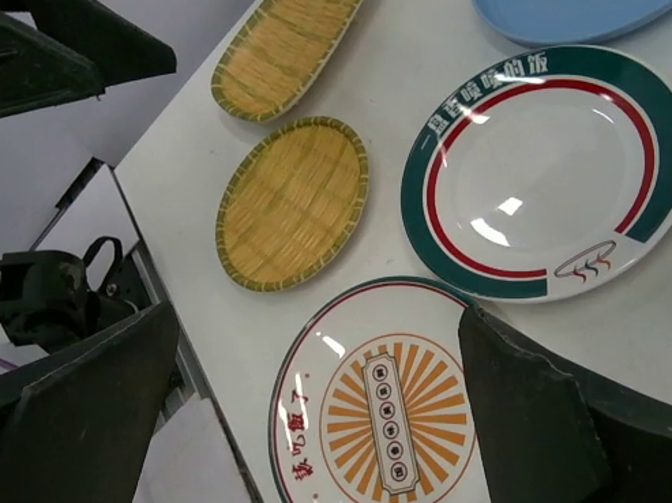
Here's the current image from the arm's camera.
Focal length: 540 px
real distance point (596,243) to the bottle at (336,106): not in the image
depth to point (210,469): 0.459 m
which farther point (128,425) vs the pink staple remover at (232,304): no pink staple remover in view
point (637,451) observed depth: 0.061 m
